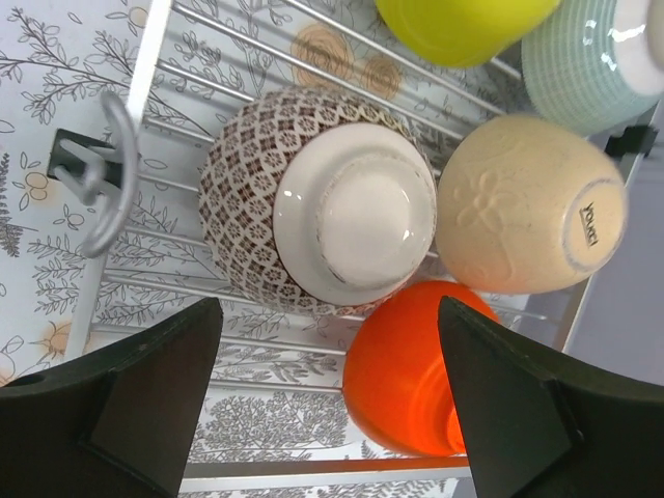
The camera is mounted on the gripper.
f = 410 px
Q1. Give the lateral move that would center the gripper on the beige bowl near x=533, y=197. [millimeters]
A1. Probably 101 millimeters right.

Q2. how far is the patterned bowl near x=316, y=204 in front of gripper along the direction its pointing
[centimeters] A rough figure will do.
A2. About 2 centimeters, forward only.

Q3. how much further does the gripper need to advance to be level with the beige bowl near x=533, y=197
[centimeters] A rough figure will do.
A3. Estimated 7 centimeters.

